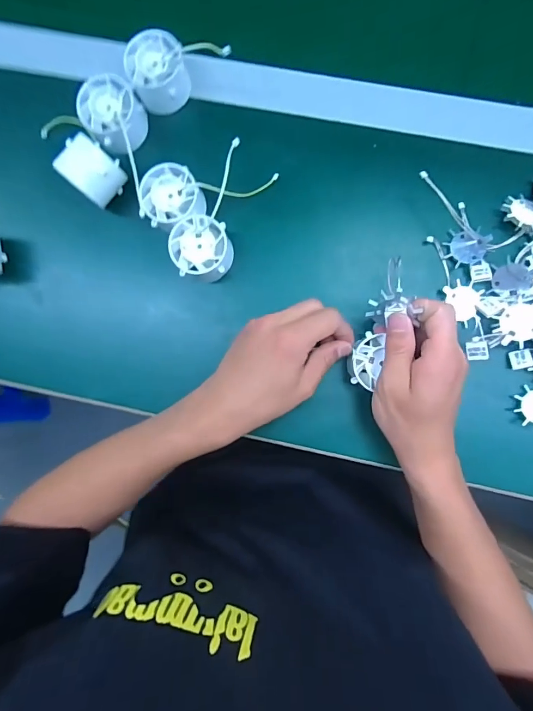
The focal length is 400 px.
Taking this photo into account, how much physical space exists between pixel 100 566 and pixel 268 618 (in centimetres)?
18.5

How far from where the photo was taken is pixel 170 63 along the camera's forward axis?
34.1 centimetres

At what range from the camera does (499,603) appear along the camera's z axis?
317 millimetres

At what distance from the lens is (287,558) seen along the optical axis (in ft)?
0.985

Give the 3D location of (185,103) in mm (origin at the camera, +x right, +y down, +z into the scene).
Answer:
(-76, -235, 374)

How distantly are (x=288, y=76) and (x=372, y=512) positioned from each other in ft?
1.351

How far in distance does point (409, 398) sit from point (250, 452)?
0.224 metres

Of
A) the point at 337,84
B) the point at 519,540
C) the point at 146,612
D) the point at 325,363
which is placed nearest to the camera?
the point at 146,612

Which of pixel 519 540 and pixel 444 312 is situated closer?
pixel 444 312

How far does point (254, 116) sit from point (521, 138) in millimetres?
239

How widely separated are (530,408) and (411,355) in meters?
0.133

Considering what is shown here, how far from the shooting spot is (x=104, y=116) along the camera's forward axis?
34.9 cm

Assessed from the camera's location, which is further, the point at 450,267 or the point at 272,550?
the point at 450,267

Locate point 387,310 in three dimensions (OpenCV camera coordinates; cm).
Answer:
(9.3, -3.5, 30.7)

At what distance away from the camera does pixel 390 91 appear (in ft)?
1.208

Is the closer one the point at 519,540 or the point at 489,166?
the point at 489,166

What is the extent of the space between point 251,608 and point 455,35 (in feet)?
3.074

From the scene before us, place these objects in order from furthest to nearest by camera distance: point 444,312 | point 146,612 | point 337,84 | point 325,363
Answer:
point 337,84, point 325,363, point 444,312, point 146,612

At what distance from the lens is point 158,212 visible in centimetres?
34.4

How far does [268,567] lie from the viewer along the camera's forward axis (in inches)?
11.24

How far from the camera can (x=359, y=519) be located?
36.8 centimetres

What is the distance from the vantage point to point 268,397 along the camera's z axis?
12.16 inches

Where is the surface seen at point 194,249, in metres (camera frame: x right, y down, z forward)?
(-0.062, -0.091, 0.343)
